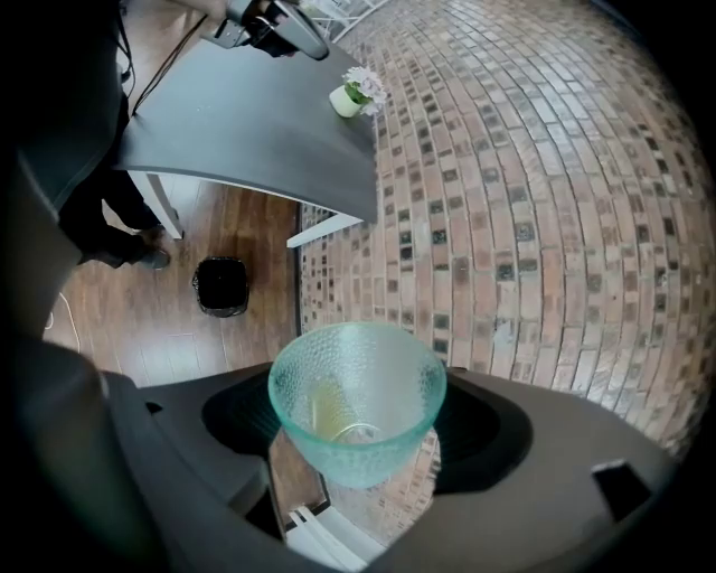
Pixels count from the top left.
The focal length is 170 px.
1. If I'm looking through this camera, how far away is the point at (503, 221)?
34.6 cm
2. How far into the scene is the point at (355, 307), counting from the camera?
73.9 cm
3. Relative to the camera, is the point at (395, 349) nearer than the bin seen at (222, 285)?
yep
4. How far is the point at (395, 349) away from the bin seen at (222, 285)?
100.5 cm
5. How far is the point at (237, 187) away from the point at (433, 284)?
123.3 cm
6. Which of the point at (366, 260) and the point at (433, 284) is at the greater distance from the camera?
the point at (366, 260)
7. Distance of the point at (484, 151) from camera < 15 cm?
nope
